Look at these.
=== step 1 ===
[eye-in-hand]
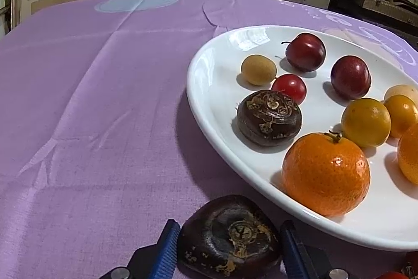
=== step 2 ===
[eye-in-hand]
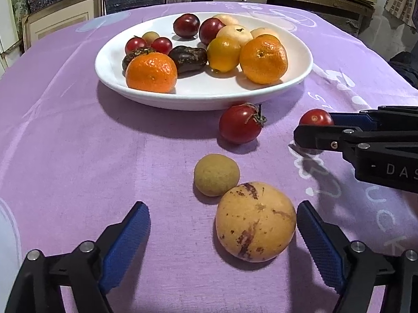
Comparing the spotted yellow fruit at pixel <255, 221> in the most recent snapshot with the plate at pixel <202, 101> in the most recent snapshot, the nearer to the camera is the spotted yellow fruit.
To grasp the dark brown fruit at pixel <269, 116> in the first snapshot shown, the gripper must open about four centimetres.
